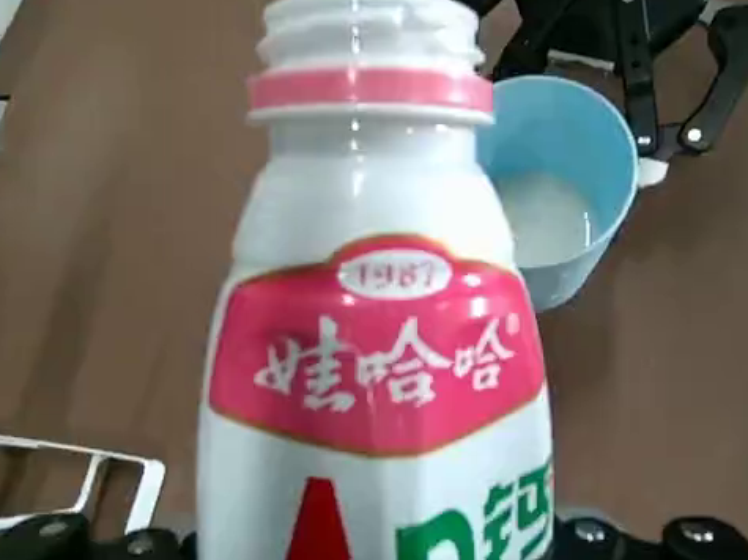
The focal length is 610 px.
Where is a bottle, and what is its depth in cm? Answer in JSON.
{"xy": [375, 405], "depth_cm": 8.2}
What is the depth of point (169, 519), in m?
0.261
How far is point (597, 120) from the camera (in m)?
0.223
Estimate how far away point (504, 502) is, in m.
0.092
